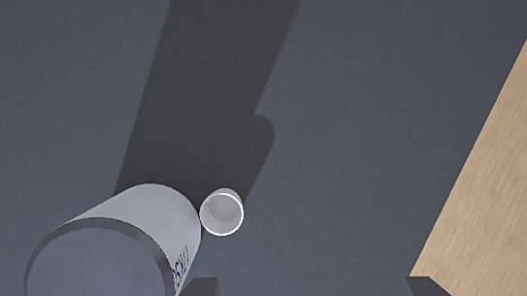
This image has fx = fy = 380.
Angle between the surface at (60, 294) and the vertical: 90 degrees
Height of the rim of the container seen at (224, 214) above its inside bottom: 2.7 cm
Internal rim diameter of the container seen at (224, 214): 2.8 cm
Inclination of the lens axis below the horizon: 86 degrees
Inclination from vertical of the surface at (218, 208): 90 degrees
